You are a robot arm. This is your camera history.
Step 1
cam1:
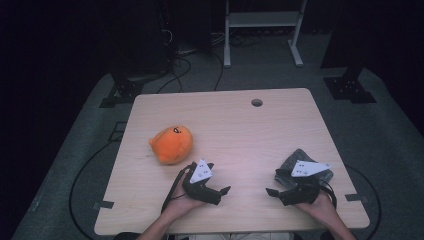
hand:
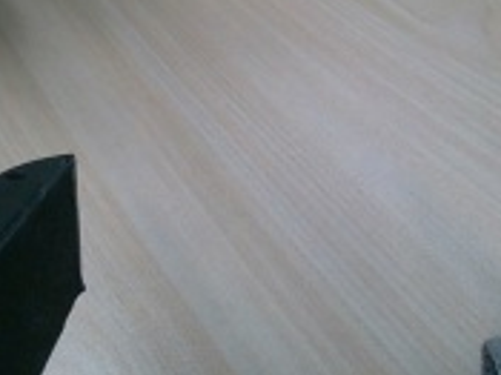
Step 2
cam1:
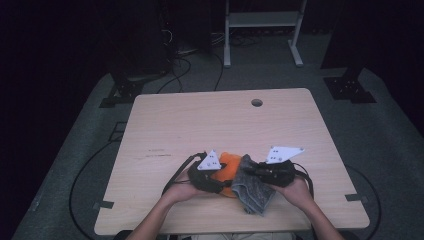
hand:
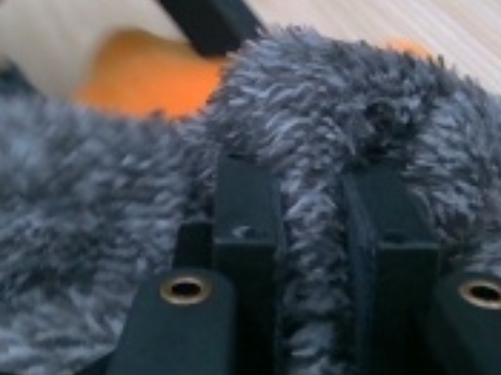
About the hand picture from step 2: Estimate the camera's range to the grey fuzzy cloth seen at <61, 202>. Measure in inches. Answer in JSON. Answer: {"value_in": 3.4}
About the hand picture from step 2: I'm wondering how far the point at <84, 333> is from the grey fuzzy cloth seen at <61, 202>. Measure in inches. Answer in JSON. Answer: {"value_in": 0.7}
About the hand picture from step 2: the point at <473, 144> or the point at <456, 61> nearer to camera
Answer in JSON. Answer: {"value": "point at <473, 144>"}
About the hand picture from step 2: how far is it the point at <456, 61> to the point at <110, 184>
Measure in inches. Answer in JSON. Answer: {"value_in": 9.3}
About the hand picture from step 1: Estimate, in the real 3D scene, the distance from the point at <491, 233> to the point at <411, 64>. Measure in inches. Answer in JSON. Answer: {"value_in": 2.6}
